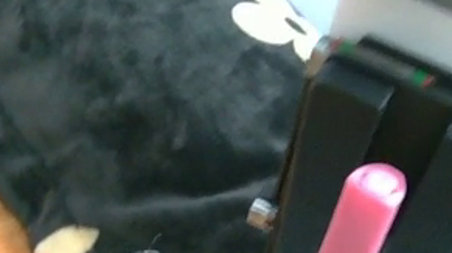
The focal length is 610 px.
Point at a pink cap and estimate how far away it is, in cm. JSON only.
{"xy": [372, 199], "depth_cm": 12.8}
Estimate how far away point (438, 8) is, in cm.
16.3
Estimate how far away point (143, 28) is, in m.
0.410
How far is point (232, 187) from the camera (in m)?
0.378
